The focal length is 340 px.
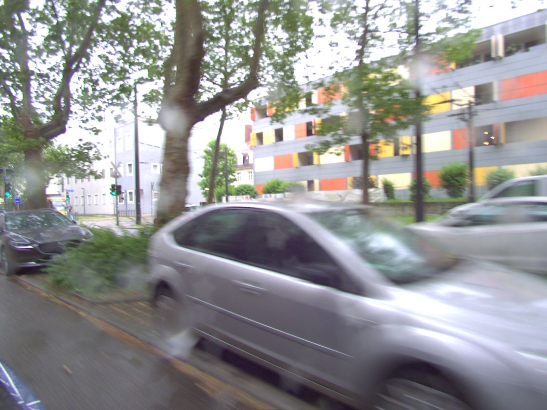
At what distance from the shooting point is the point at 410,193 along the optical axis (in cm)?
2249

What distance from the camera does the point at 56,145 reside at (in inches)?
570

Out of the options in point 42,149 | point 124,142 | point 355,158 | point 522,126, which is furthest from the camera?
point 124,142

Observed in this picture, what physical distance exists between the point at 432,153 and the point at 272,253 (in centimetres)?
2582

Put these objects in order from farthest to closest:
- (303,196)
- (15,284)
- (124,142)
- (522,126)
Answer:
(124,142) > (303,196) > (522,126) > (15,284)

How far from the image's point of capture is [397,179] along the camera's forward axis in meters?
27.0

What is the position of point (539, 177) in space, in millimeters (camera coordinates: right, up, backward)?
(16546, 1687, -21058)

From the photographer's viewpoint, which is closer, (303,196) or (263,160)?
(303,196)

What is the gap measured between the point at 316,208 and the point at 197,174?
31.3 metres

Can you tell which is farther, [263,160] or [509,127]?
[263,160]

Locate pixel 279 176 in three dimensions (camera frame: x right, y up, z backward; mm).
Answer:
(619, 2855, -35340)

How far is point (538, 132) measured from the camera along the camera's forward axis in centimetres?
2107

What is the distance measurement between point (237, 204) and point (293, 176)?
6.30 metres

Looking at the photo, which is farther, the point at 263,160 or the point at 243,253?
the point at 263,160

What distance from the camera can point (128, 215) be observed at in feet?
159

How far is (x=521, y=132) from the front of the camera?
22907mm

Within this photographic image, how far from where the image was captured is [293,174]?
3327 centimetres

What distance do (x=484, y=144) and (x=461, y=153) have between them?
2.11 meters

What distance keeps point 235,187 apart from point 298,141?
9.70 meters

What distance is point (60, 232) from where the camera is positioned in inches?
372

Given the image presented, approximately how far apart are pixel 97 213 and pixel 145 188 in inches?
583

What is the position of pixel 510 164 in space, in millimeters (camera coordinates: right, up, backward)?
(15425, 2582, -22045)

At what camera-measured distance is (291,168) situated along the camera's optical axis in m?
34.3
